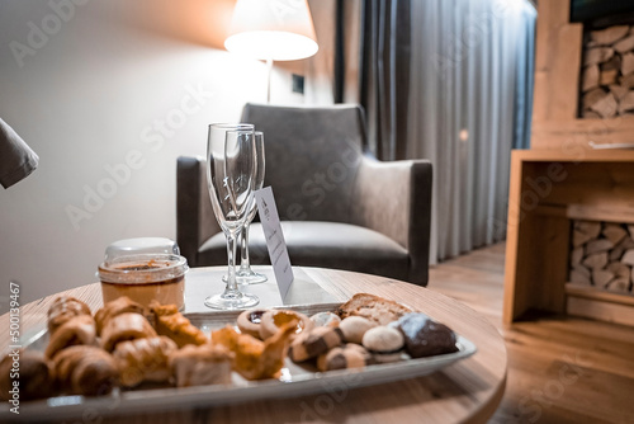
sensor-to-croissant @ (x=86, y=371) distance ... 48 cm
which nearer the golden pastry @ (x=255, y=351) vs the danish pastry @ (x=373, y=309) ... The golden pastry
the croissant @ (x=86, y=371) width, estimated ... 5 cm
